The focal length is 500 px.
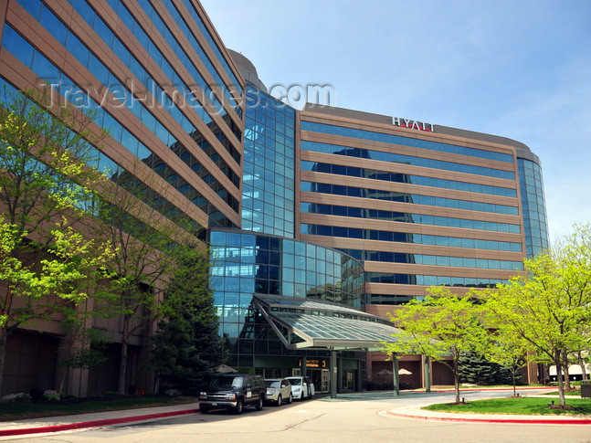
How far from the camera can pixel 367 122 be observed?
68713 mm

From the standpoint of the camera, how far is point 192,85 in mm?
43536

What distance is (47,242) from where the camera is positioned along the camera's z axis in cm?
2147

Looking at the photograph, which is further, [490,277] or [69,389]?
[490,277]

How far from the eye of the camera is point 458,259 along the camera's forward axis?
68125mm

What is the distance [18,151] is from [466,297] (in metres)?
23.5

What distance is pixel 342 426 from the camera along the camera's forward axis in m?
18.8

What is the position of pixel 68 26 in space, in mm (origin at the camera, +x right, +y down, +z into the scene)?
(-12147, -10397, 27074)

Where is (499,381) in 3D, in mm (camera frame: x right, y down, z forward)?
(24483, 19207, 59990)

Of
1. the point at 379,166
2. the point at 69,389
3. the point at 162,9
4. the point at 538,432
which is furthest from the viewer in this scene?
the point at 379,166

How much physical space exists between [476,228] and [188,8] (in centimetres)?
4790

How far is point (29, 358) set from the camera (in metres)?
26.0

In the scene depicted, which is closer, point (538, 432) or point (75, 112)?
point (538, 432)

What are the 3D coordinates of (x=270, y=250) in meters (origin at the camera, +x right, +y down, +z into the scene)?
(-2.23, 2.66, 45.73)

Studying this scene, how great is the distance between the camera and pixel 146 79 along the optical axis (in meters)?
36.0

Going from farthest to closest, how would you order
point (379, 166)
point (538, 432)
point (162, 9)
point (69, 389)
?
point (379, 166) > point (162, 9) > point (69, 389) > point (538, 432)

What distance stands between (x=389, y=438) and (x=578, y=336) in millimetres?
12989

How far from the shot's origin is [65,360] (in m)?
25.4

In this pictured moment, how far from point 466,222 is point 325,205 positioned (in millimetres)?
21482

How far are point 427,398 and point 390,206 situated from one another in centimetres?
3280

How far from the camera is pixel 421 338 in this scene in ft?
95.2

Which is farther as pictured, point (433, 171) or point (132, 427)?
point (433, 171)

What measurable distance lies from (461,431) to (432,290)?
14565 millimetres
